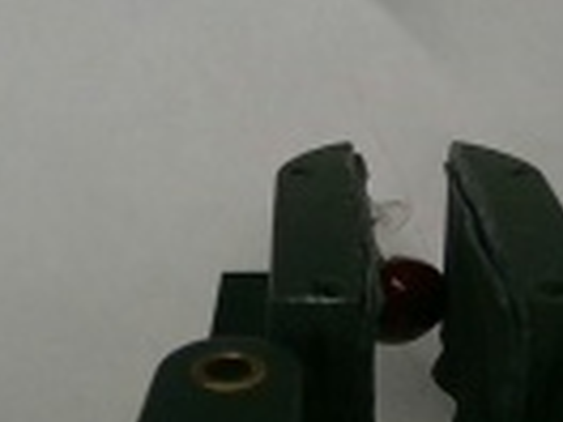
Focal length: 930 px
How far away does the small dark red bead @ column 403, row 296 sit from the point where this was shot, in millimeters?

about 93 mm

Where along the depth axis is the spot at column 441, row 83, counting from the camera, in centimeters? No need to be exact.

about 14 cm

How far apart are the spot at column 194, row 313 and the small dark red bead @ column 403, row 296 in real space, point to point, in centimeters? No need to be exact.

about 5 cm

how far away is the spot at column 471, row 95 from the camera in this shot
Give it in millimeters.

about 139 mm

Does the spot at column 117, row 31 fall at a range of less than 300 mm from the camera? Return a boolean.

true

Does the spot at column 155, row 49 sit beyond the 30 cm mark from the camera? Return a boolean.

false

